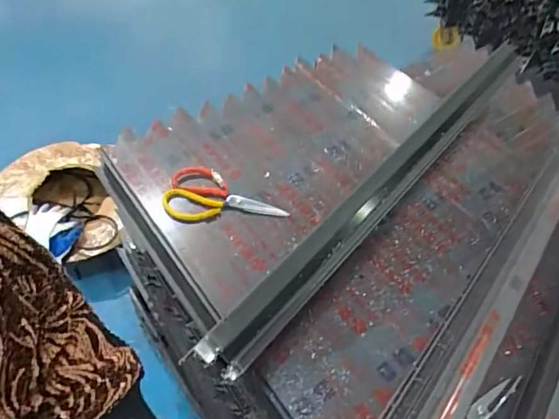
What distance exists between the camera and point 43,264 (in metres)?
0.261

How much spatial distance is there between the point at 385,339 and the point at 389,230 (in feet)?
0.641

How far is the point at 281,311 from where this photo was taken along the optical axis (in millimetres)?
654

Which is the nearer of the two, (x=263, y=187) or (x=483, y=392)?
(x=483, y=392)

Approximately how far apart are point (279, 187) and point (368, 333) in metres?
0.304

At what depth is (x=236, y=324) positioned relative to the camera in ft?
2.047

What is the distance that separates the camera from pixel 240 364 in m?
0.605

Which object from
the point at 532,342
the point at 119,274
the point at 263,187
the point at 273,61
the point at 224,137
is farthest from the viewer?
the point at 119,274

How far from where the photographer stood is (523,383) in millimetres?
641

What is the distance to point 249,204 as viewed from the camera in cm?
80.4

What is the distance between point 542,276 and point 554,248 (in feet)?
0.250

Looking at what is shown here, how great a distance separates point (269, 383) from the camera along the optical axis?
62.3 centimetres

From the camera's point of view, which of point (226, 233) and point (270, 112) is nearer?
point (226, 233)

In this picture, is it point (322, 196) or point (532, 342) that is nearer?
point (532, 342)

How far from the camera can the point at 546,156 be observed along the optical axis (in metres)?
1.024

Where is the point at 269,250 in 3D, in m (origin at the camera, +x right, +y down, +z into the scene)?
(-0.016, 0.067, 0.749)

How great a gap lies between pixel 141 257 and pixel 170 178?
0.263 meters

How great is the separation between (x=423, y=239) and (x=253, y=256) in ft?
0.967

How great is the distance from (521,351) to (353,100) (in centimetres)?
61.3

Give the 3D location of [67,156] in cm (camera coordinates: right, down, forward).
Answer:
(-66.3, -16.7, 145.3)

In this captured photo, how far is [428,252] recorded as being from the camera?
30.91 inches

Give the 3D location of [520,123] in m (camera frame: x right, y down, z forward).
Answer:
(0.594, -0.212, 1.144)

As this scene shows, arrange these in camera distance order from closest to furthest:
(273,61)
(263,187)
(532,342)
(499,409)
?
(499,409)
(532,342)
(263,187)
(273,61)
